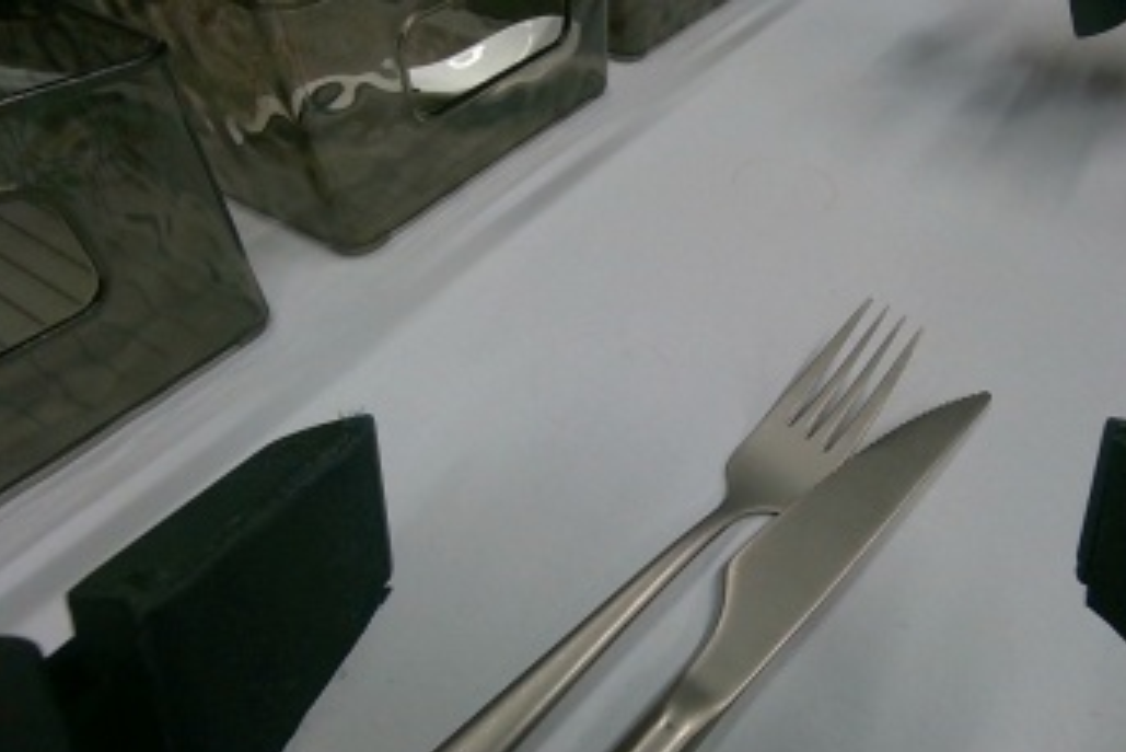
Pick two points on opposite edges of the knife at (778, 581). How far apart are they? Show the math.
Actual size ≈ 2.0 cm
Edge pixels: (742, 549), (814, 612)
Size in the image = sqrt((814 - 742)^2 + (612 - 549)^2) = 96 px
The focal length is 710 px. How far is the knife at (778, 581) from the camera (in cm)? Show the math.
Distance from the camera = focal length * actual size / size in the image = 710 * 2.0 / 96 = 14.8 cm
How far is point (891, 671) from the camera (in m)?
0.146
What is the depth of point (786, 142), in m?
0.296
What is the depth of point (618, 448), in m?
0.182
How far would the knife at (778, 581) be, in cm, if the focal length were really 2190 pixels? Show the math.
Distance from the camera = focal length * actual size / size in the image = 2190 * 2.0 / 96 = 45.6 cm
